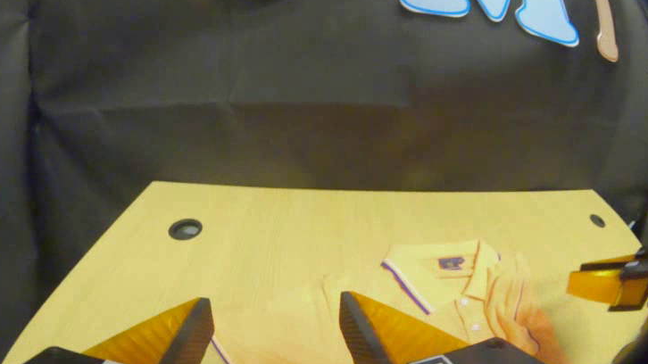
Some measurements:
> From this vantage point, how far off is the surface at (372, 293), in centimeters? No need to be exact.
34 centimeters.
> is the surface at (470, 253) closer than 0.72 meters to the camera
Yes.
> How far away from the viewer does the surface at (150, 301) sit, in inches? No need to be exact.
Approximately 11 inches.
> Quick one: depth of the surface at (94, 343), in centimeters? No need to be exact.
Somewhere near 20 centimeters.
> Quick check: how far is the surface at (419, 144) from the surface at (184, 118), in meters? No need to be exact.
approx 0.45 meters
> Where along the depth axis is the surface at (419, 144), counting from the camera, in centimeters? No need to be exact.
Its depth is about 51 centimeters.
